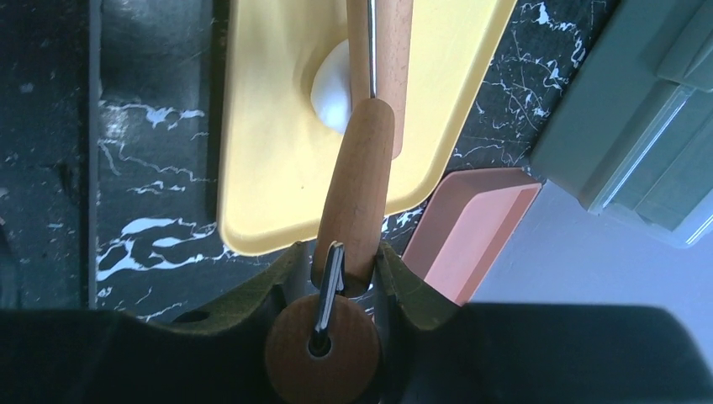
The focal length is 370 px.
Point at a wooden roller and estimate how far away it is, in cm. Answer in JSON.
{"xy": [355, 205], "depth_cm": 13.3}
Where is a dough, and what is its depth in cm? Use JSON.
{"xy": [330, 97], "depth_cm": 20.3}
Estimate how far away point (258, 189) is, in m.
0.23
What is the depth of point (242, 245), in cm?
24.3
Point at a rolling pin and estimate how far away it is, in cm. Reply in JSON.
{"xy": [392, 20], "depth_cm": 15.8}
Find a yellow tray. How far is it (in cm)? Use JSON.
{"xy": [281, 146], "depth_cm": 22.5}
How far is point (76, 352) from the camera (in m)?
0.03
